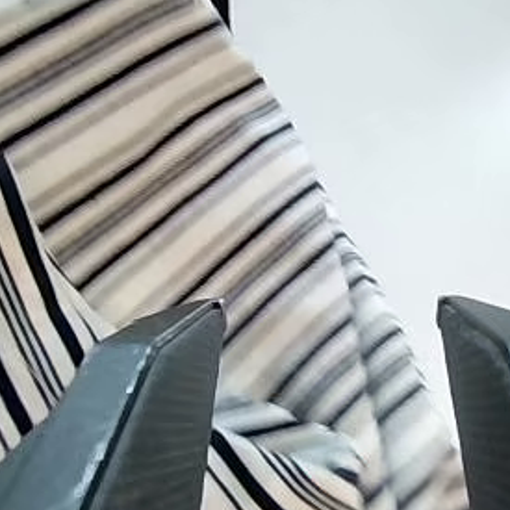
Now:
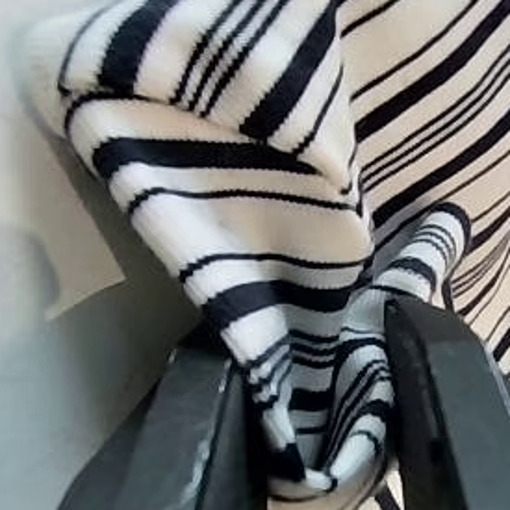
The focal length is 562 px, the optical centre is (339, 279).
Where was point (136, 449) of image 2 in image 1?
on the gripper
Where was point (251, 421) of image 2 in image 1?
on the gripper
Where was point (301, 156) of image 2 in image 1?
moved
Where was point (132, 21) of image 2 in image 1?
out of view
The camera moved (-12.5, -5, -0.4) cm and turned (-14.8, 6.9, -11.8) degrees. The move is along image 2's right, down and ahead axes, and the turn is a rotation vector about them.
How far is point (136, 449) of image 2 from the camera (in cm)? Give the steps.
In image 1: it moves with the camera, so can't triangulate
Depth ~ 6.1 cm
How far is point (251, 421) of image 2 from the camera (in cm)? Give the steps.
In image 1: it moves with the camera, so can't triangulate
Depth ~ 7.5 cm
